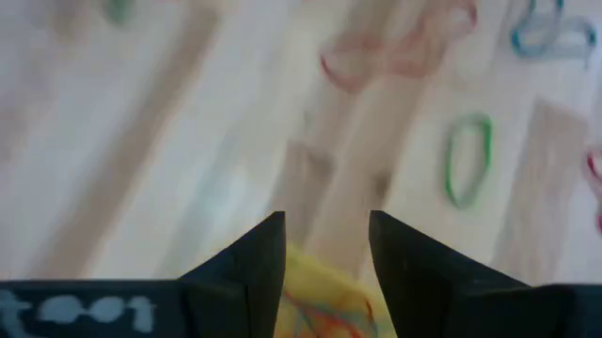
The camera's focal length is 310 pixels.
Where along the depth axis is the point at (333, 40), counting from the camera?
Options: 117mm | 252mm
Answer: 252mm
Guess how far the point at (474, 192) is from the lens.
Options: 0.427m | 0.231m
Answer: 0.231m
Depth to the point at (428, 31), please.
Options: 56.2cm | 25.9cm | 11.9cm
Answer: 25.9cm
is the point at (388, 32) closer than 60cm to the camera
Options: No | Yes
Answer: Yes
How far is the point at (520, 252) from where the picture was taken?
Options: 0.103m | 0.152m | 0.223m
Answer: 0.223m
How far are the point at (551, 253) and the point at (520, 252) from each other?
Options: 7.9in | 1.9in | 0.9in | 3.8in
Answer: 0.9in
